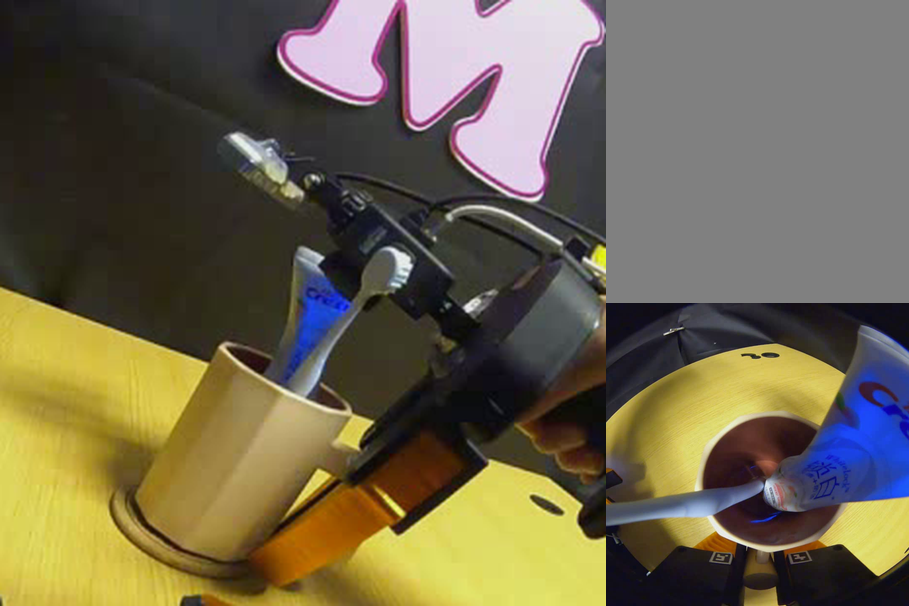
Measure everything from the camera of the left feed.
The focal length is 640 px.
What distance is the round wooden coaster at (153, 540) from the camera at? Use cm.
28.6 cm
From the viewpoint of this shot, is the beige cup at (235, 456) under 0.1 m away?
no
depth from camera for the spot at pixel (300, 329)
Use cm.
31.3 cm
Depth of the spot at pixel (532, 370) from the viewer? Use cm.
22.5 cm
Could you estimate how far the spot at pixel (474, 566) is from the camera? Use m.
0.455 m
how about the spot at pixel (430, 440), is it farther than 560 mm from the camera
no
